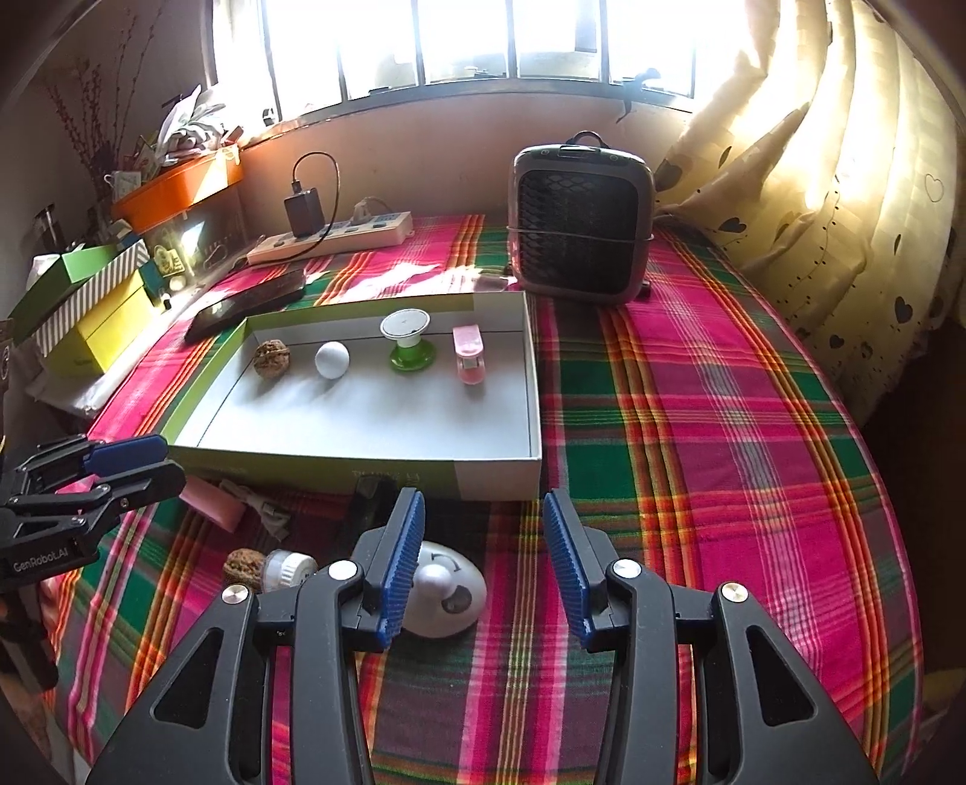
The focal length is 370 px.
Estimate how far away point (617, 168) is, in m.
0.217
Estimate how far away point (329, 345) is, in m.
0.245
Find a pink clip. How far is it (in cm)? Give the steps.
Position in the image: (468, 339)
Edges: (466, 325), (473, 384)
Size in the image = √((473 − 466)² + (384 − 325)²) = 59 px
Actual size ≈ 4.0 cm
Depth = focal length × actual size / size in the image = 370 × 4.0 / 59 = 25.1 cm
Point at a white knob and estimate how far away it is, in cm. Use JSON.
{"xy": [434, 581], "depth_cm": 13.4}
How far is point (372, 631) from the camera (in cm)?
6.4
